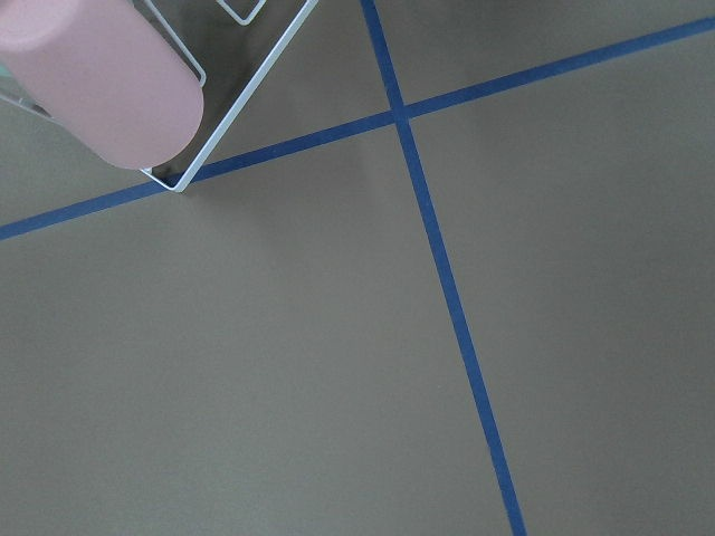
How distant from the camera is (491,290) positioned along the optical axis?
376 mm

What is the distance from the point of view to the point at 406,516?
14.93 inches

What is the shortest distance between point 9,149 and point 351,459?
0.34 meters

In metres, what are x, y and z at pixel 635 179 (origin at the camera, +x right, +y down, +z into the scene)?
(0.199, -0.066, 0.372)

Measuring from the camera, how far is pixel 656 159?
0.37m

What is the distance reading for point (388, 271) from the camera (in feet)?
1.24

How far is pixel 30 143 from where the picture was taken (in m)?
0.38

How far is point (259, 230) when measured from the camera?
378mm

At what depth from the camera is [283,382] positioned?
0.38 m

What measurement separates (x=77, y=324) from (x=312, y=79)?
0.25 m

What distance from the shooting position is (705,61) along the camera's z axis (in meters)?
0.37

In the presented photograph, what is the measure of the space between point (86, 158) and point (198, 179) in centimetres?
8.4

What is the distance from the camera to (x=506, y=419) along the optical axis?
0.38 metres

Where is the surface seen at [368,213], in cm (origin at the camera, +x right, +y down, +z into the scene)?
(0.7, -4.2, 37.7)

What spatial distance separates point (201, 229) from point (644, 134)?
1.070 feet

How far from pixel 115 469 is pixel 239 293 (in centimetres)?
16.0

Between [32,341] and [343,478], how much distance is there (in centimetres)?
25.0

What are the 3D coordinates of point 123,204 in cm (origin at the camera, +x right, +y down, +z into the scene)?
(-17.1, -4.8, 38.0)
